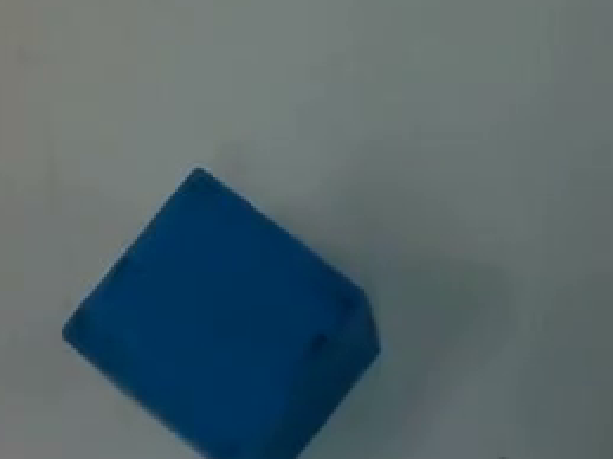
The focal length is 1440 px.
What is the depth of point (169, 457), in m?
0.367
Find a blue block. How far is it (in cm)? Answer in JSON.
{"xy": [221, 320], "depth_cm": 31.8}
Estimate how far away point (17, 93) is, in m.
0.399
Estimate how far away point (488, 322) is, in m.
0.371
